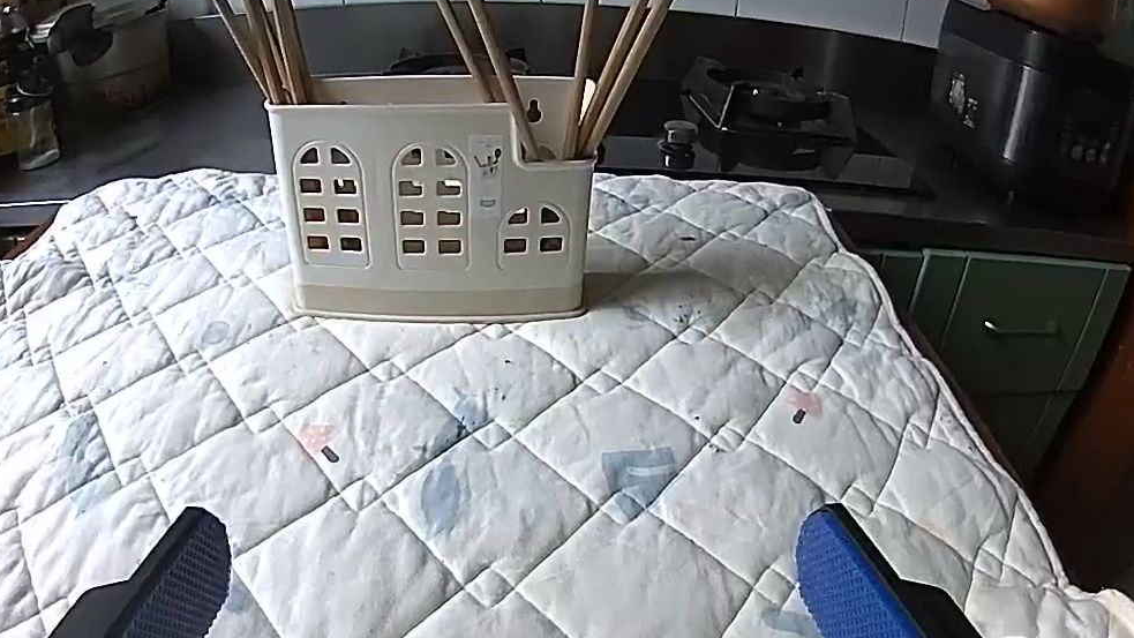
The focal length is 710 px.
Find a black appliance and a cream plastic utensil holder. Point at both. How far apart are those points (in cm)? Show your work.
Black appliance: at (1031, 105), depth ~ 69.6 cm
Cream plastic utensil holder: at (417, 215), depth ~ 42.2 cm
Gap in the image plane ~ 75.4 cm
Depth gap = 69.6 - 42.2 = 27.4 cm
Straight-line distance = sqrt(gap in the image plane**2 + depth gap**2) = sqrt(75.4**2 + 27.4**2) = 80.2 cm
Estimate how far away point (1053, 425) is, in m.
0.857
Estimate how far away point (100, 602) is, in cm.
7.8
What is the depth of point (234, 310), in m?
0.459
